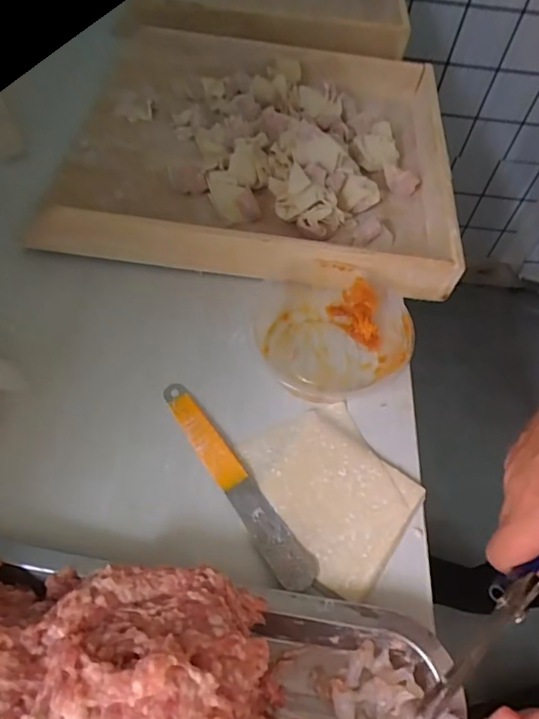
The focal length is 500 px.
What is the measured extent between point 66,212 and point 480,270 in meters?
1.04

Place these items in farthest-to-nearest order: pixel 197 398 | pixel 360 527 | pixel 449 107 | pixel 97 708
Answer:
1. pixel 449 107
2. pixel 197 398
3. pixel 360 527
4. pixel 97 708

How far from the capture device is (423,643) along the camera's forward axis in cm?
25.4

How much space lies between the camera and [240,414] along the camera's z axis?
33.9 cm

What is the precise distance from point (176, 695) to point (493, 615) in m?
0.90

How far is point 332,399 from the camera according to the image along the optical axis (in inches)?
13.68

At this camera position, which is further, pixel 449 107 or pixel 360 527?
pixel 449 107

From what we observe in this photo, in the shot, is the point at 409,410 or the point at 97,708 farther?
the point at 409,410

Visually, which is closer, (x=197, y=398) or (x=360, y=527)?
(x=360, y=527)

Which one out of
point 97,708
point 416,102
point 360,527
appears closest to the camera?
point 97,708

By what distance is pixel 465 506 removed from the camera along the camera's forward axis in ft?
3.37

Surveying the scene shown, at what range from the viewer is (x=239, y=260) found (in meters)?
0.38

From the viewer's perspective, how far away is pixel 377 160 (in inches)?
17.61

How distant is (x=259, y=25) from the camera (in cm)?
50.7

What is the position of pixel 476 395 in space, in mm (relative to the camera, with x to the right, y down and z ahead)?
(480, 83, 1152)

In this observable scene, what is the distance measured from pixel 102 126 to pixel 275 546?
1.325 feet

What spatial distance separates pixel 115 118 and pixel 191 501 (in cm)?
37.0

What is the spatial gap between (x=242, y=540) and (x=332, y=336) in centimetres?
16.3

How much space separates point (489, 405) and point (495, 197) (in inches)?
18.01

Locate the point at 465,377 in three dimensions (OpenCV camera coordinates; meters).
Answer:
(0.459, 0.043, 1.161)

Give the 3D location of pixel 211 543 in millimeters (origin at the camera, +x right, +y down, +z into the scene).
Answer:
(-34, 107, 289)

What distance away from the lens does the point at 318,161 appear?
1.332 feet

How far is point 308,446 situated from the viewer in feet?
1.06
